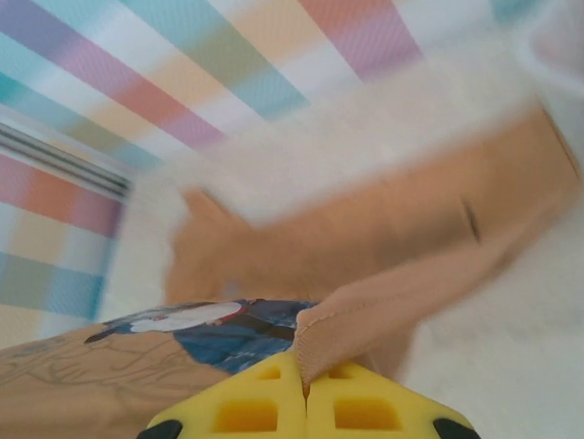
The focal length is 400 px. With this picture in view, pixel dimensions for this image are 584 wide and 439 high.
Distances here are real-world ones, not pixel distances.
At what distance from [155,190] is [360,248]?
485mm

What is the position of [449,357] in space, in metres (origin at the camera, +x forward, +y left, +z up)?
(0.355, -0.142, -0.124)

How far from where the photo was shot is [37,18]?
50.5 centimetres

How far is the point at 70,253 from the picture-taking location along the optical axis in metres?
0.81

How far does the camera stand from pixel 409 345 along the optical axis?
1.248ft

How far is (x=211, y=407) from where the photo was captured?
0.221 feet

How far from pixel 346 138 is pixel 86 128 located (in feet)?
1.59

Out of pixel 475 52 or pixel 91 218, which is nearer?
pixel 475 52

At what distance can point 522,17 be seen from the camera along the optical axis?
42.7 centimetres

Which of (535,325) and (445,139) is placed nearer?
(535,325)

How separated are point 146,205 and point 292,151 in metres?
0.36

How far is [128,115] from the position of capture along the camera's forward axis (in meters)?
0.68

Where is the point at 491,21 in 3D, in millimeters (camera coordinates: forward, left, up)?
(447, -226, 223)

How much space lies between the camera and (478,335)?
0.35 meters

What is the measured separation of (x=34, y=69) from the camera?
59.1cm

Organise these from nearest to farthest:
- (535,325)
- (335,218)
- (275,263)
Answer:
(535,325), (335,218), (275,263)

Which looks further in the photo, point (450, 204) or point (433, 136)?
point (433, 136)

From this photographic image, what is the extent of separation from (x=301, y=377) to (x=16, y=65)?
0.70 meters

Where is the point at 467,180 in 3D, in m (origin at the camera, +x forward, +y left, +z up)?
(0.400, -0.177, 0.040)

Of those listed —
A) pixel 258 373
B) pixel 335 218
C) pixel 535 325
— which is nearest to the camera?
pixel 258 373

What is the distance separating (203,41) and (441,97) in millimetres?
306

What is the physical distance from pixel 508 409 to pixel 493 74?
13.01 inches

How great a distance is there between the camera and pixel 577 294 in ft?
1.03
